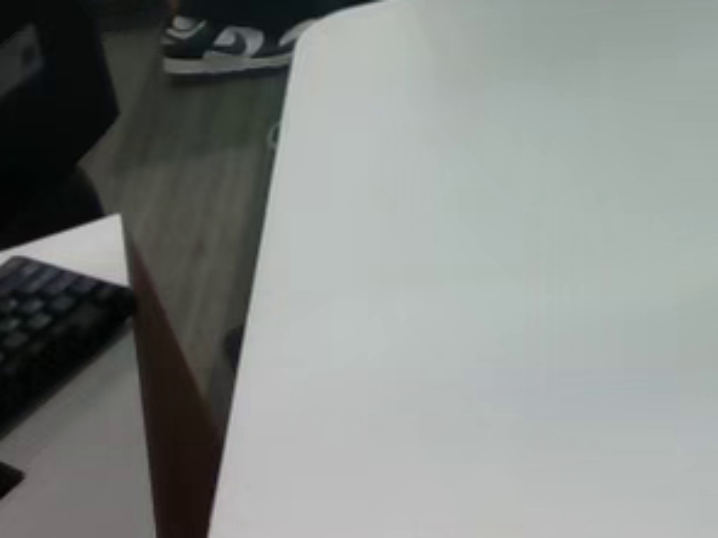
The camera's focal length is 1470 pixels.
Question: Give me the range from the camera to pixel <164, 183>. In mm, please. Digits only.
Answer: 2103

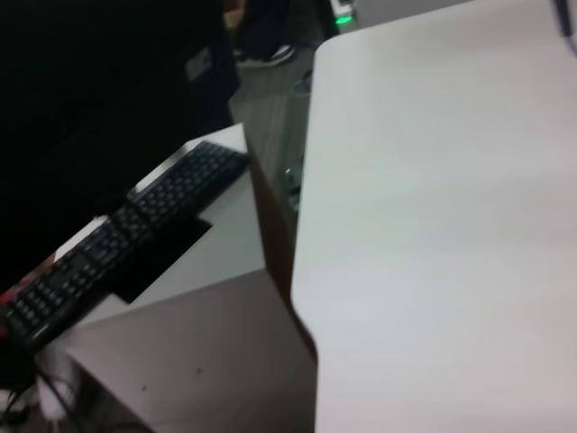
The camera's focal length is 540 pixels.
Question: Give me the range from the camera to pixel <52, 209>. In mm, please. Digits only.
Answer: 679

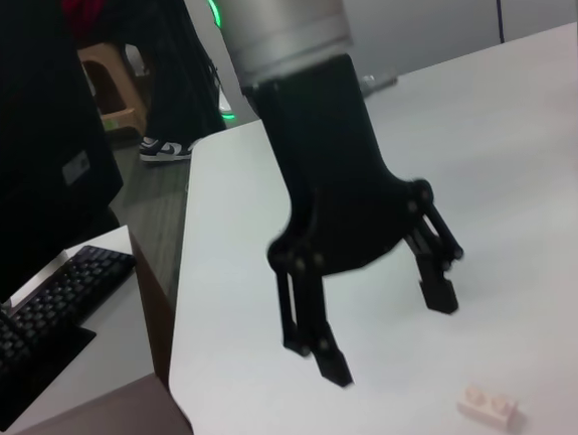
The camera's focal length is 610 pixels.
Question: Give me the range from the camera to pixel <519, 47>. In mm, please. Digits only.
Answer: 704

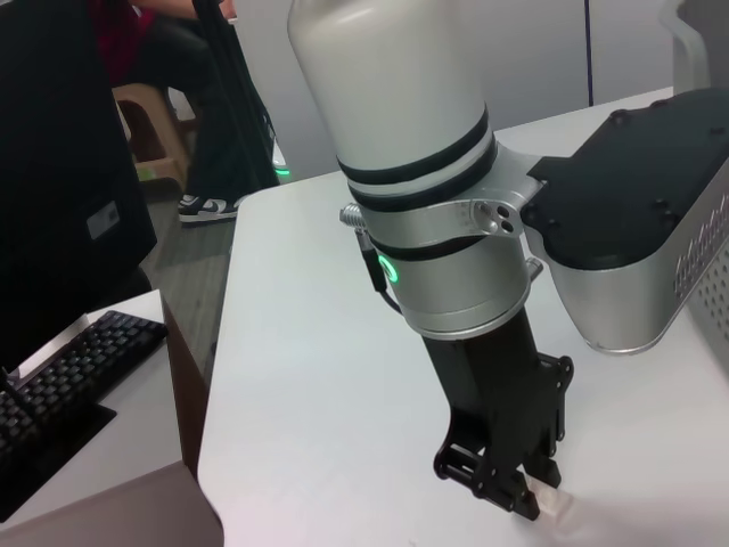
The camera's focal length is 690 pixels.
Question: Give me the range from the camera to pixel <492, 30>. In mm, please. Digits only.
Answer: 787

